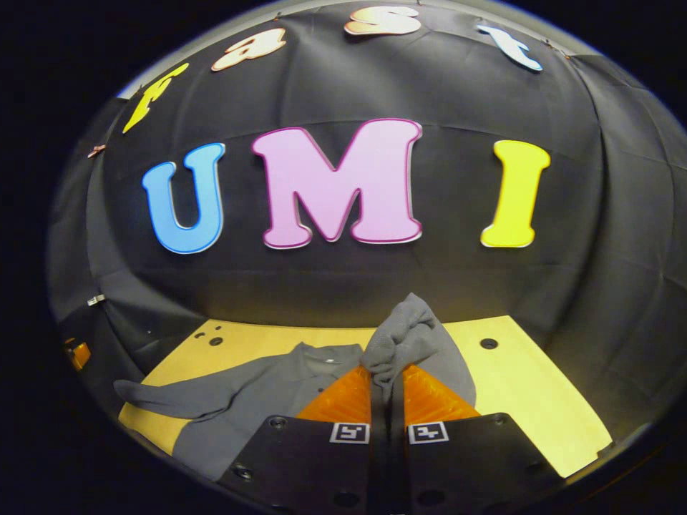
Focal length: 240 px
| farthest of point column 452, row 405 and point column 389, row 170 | point column 389, row 170 |
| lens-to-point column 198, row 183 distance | 46 cm |
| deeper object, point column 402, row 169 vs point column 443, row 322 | point column 443, row 322 |
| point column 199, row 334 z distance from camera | 68 cm |
